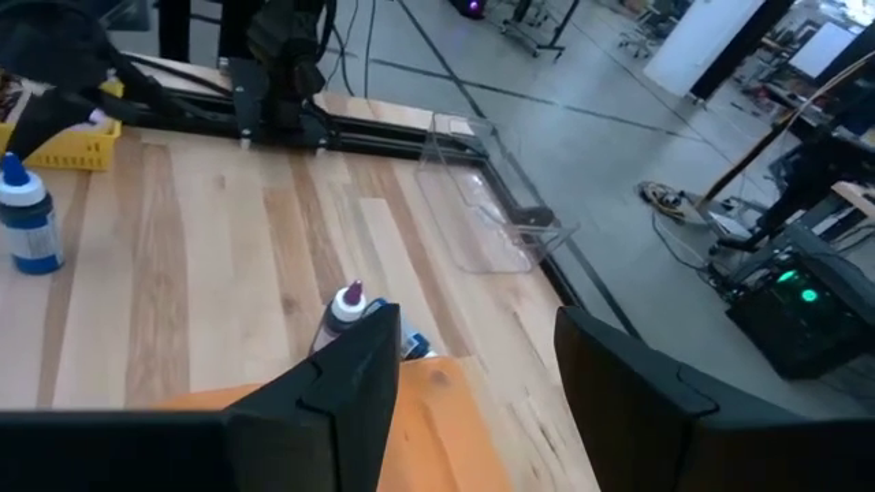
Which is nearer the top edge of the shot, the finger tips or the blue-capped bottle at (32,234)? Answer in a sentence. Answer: The blue-capped bottle at (32,234) is nearer the top of the shot than the finger tips.
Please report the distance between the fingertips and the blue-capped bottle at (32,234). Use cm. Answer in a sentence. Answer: The blue-capped bottle at (32,234) sits 42.2 centimeters from the gripper's fingertips.
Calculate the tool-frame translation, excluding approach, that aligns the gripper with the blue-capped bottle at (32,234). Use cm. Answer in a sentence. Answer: It's 34.1 centimeters to the left and 5.9 centimeters down in the gripper's frame.
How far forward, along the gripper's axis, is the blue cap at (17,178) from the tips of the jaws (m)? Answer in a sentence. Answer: The along-axis distance from the fingertips to the blue cap at (17,178) works out to 0.234 meters.
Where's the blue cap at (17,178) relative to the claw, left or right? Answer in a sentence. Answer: Relative to my fingers, the blue cap at (17,178) is on my left.
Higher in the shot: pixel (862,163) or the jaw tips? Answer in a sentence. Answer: In the shot, pixel (862,163) appears higher than the jaw tips.
